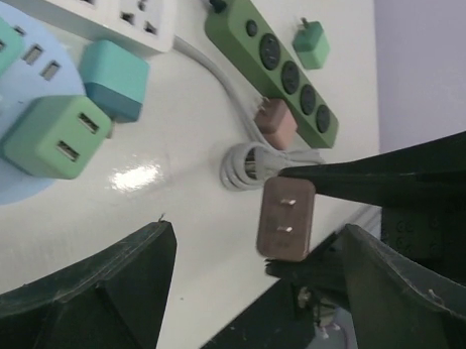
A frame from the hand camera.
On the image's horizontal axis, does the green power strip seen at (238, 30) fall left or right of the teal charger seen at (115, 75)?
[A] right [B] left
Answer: [A]
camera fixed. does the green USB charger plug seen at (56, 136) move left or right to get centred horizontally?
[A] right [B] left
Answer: [A]
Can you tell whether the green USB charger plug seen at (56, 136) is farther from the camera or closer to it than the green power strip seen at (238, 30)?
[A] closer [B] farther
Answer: [A]
